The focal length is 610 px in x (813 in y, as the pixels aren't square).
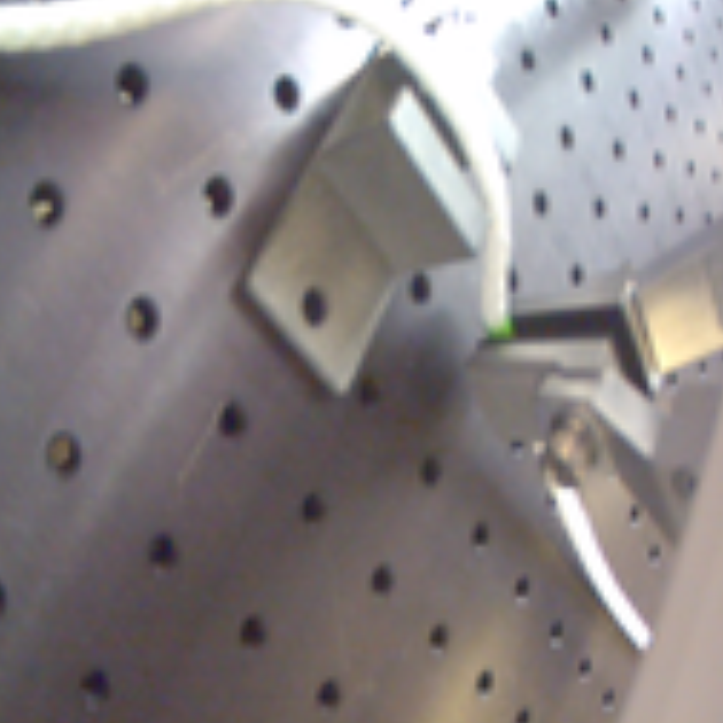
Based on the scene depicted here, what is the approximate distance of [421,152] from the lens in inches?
4.41

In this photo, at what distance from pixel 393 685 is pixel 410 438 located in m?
0.048

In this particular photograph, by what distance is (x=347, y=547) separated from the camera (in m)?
0.136

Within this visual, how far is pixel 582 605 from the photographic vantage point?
19.2cm

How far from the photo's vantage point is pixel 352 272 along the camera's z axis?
0.132 meters

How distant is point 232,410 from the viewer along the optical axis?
12.9 cm

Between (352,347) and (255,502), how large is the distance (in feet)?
0.108

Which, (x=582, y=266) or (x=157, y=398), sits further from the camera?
(x=582, y=266)

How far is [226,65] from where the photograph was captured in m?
0.118

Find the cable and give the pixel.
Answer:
[456, 123]

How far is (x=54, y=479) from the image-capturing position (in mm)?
99

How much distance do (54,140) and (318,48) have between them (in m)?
0.061

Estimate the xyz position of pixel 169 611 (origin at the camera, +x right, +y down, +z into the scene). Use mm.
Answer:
(-38, 37, 111)

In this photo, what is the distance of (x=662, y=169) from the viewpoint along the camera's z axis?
0.228m

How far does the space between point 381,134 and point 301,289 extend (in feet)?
0.098

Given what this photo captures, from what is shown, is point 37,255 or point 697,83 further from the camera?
point 697,83

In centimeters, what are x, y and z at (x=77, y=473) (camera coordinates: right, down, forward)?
(-5.2, 1.5, 10.2)

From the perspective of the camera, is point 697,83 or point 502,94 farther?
point 697,83
